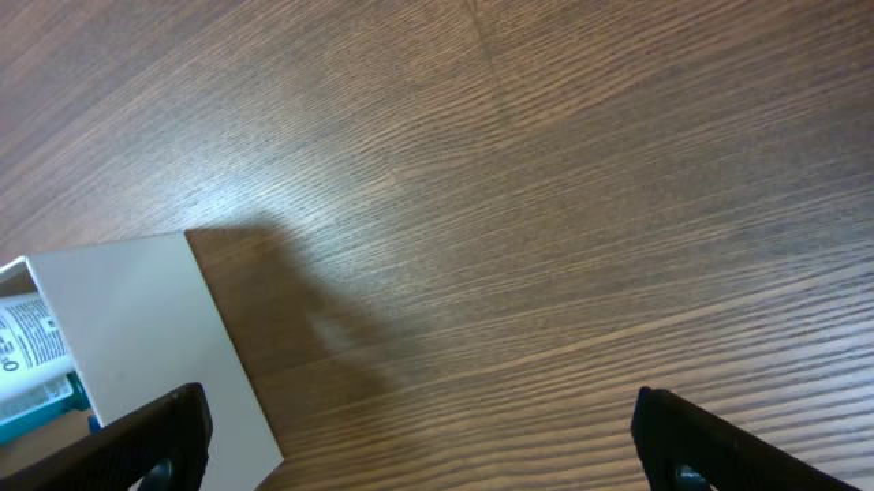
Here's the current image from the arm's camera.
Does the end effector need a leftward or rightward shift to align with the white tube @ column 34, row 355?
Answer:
left
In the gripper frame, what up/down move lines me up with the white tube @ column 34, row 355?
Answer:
down by 8.5 cm
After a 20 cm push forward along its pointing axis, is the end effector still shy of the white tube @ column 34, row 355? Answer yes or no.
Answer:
no
